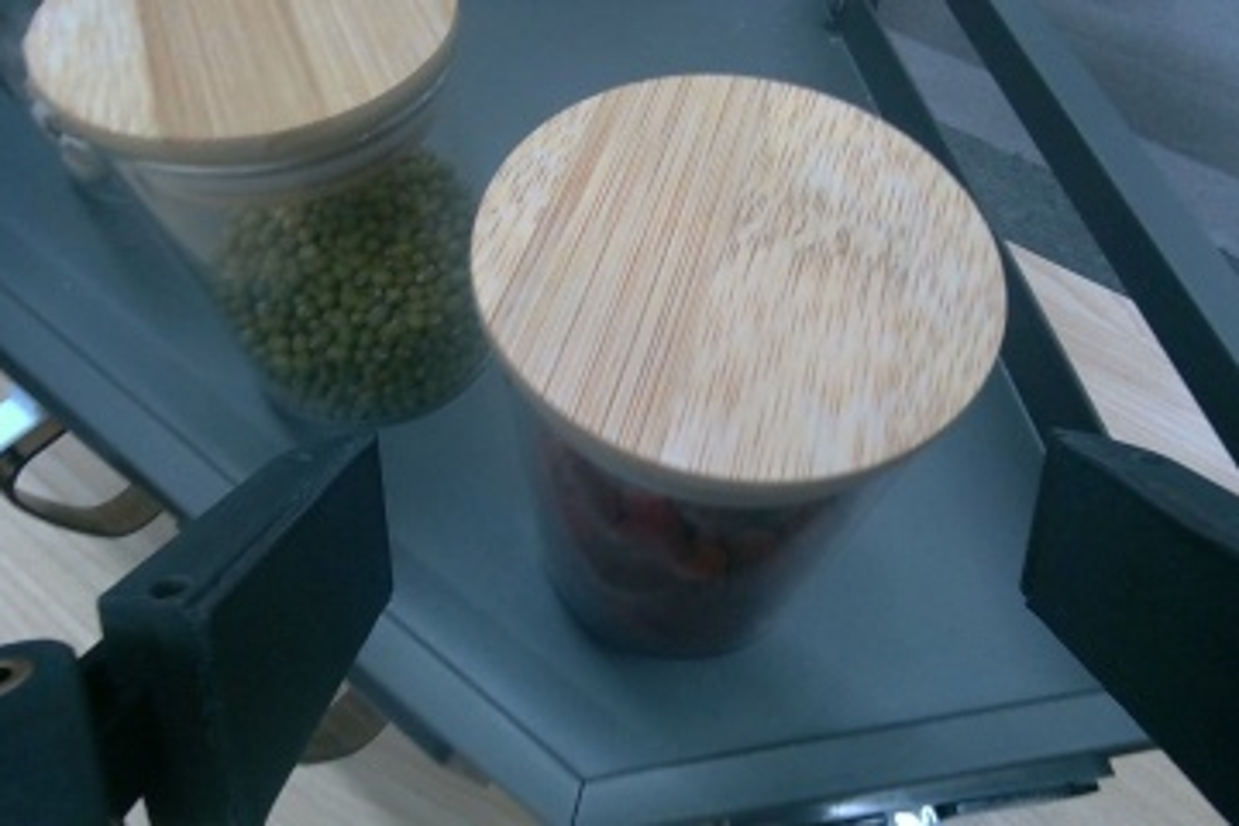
The bamboo-lidded jar @ x=249, y=101 lies, in relation to the wooden lid @ x=738, y=266, on the left side of it in the image.
Along the image's vertical axis, the bamboo-lidded jar @ x=249, y=101 is displaced from the wooden lid @ x=738, y=266 in this direction: up.
